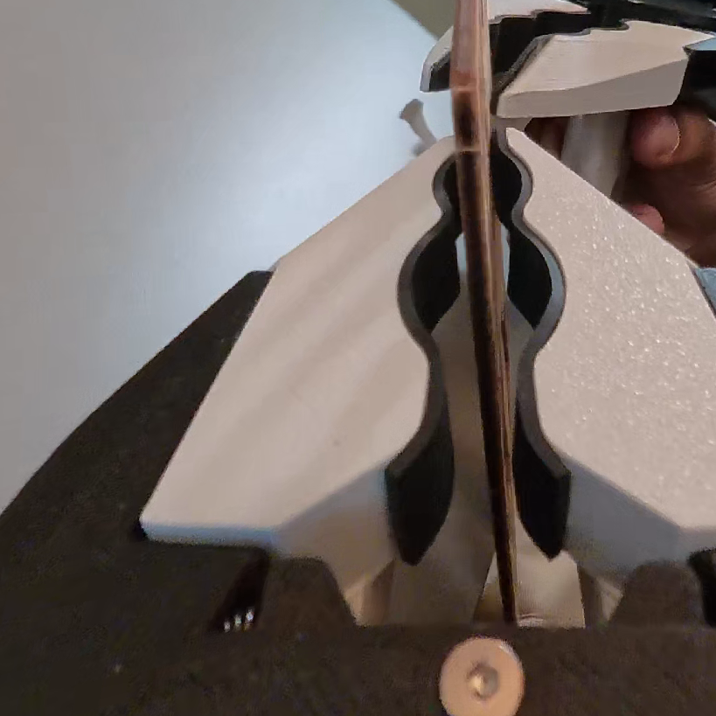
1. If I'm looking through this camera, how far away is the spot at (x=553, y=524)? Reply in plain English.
That's 78 millimeters.
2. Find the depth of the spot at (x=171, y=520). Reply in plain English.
74 millimeters, roughly.
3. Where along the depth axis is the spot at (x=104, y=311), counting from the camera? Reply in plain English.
Roughly 191 millimeters.
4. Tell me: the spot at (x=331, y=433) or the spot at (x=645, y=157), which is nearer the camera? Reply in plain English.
Should be the spot at (x=331, y=433).
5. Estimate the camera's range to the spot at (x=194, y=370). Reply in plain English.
Its depth is about 87 millimeters.
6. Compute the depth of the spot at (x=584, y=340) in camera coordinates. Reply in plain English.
Somewhere near 82 millimeters.
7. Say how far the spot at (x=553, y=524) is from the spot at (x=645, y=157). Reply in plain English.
164 millimeters or so.
